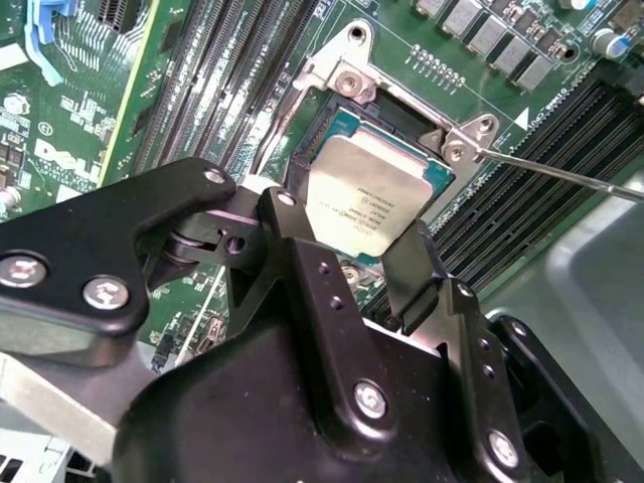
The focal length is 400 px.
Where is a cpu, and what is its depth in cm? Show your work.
Location: (375, 189)
Edges: (312, 163), (413, 218)
Size in the image = √((413 - 312)² + (218 - 163)²) = 115 px
Actual size ≈ 4.4 cm
Distance from the camera = focal length · actual size / size in the image = 400 · 4.4 / 115 = 15.3 cm
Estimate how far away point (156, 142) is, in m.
0.146
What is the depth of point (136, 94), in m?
0.113
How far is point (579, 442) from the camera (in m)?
0.087
